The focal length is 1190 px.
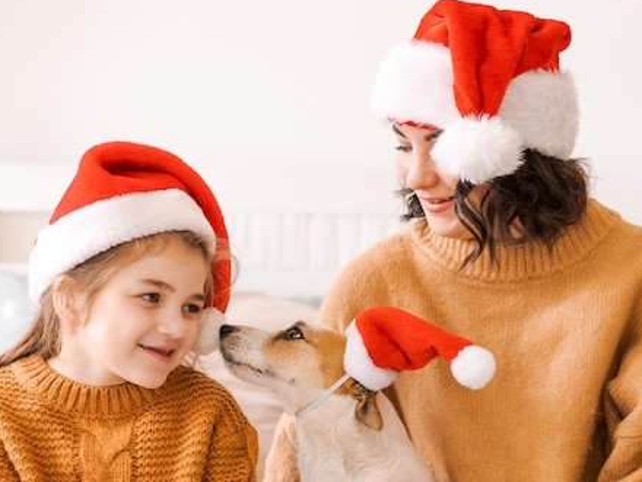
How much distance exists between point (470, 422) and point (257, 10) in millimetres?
1260

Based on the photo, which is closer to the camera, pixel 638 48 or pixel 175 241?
pixel 175 241

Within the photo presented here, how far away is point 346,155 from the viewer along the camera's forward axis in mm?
2500

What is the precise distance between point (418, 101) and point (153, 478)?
54 cm

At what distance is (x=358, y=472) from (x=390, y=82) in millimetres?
466

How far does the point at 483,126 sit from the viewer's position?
4.38 feet

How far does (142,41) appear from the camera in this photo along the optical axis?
2518 millimetres

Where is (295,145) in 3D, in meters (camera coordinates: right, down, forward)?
(-0.05, -0.20, 2.51)

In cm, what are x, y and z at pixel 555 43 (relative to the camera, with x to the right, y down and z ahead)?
(28, -24, 144)

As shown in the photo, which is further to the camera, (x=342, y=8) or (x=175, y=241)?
(x=342, y=8)

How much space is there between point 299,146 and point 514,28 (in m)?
1.14

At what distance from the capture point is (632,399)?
1442mm

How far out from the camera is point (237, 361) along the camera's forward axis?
4.47ft

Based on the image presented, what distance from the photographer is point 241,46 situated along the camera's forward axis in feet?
8.20

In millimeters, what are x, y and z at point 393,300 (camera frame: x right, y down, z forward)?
(93, 76, 1529)

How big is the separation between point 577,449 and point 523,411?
0.26 feet

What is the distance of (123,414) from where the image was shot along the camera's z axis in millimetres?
1361

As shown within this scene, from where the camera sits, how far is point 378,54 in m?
2.47

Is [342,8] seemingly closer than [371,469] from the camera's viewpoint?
No

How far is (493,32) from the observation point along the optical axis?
1387 millimetres

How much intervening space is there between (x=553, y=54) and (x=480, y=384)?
0.42 metres
